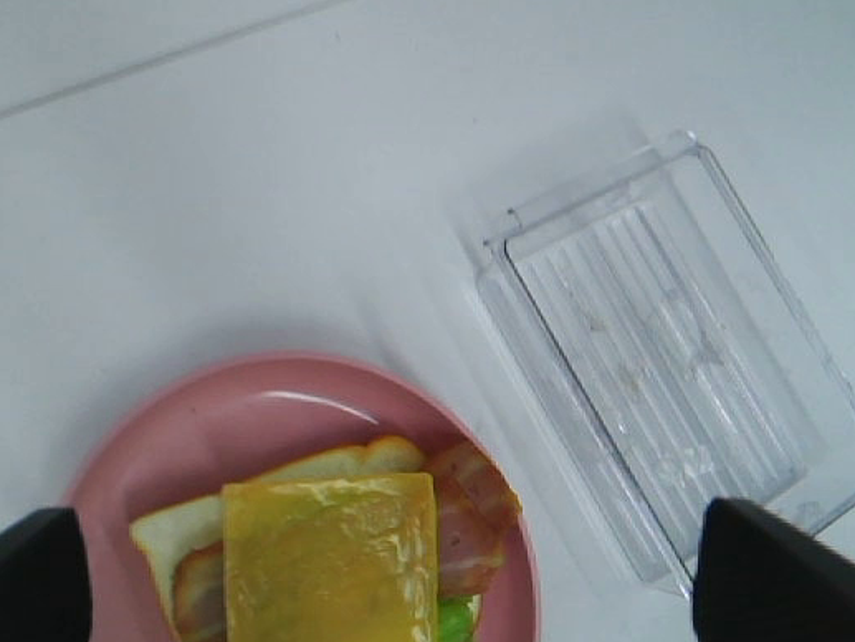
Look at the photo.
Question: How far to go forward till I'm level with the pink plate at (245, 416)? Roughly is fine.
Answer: 23 centimetres or so.

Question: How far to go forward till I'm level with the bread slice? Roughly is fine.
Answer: 18 centimetres or so.

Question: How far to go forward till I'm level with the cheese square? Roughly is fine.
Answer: 18 centimetres or so.

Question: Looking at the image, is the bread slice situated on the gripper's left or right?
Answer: Going by the photo, left.

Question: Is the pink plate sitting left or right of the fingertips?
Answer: Confirmed: left.

